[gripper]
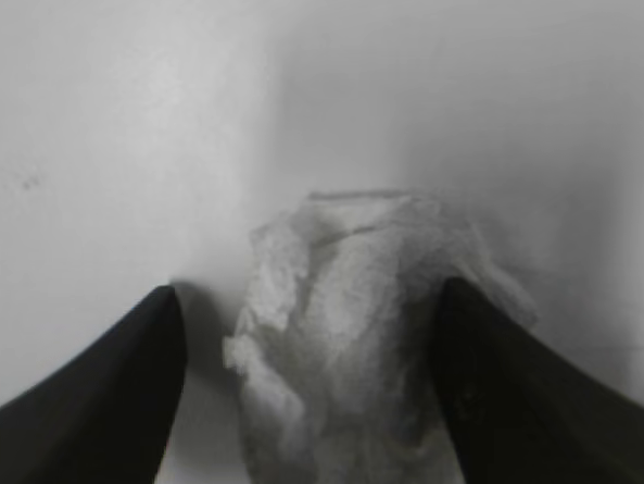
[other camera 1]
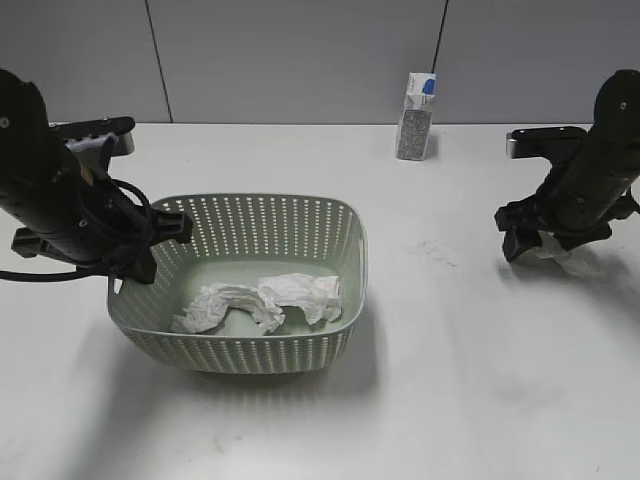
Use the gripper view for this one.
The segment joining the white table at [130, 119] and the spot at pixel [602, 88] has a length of 3.4 inches.
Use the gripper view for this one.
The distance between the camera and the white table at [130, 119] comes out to 3.9 inches.
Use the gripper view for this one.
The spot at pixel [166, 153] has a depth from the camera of 4.0 inches.
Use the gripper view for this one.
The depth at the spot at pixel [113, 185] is 4.1 inches.
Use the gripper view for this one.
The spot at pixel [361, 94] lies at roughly 3.8 inches from the camera.
